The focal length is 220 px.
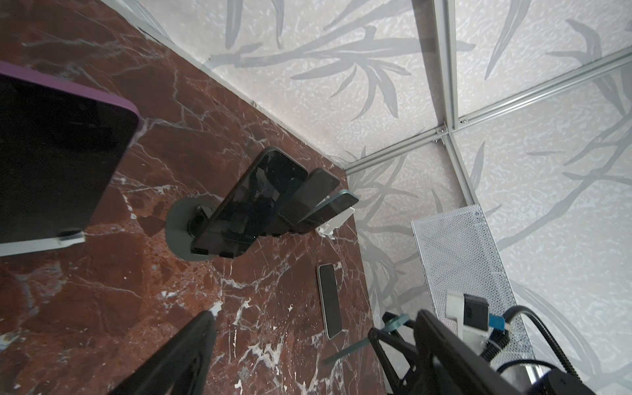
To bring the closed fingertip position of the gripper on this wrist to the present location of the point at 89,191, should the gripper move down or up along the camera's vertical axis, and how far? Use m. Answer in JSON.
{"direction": "up", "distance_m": 0.054}

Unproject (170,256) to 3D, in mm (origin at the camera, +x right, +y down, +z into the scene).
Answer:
(-177, 68, 271)

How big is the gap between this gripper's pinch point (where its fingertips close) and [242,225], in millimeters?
192

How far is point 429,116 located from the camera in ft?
2.28

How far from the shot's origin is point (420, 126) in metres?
0.74

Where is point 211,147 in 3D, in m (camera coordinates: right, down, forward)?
(-0.171, -0.076, 0.366)

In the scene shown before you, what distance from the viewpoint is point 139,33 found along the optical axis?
0.32 metres

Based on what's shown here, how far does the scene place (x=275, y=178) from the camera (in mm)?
246

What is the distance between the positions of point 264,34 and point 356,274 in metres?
0.63

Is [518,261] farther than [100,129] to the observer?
Yes

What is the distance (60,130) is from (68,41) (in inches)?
8.54

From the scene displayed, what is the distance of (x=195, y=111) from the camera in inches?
14.11

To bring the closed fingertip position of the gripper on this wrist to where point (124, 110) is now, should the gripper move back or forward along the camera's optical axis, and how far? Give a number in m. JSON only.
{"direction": "forward", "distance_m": 0.039}

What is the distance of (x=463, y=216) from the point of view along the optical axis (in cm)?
59.9

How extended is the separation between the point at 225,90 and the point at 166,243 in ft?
0.96

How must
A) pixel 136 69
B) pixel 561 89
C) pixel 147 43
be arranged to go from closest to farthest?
pixel 136 69, pixel 147 43, pixel 561 89

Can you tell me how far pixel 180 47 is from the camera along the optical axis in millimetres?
389

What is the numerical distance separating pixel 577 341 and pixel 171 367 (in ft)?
2.77

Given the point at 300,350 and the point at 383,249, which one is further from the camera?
the point at 383,249

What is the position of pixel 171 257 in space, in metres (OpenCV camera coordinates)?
(-0.176, 0.070, 0.272)

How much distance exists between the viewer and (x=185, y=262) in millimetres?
284

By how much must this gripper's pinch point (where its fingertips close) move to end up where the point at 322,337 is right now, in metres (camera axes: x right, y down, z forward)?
(0.018, 0.232, 0.382)

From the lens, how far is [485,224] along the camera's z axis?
565 mm

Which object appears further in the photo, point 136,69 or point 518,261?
point 518,261

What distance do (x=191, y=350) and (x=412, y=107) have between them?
71.6 centimetres

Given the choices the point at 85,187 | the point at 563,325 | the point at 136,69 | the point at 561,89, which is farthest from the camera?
the point at 561,89

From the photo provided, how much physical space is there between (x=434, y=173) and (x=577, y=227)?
35.2 cm
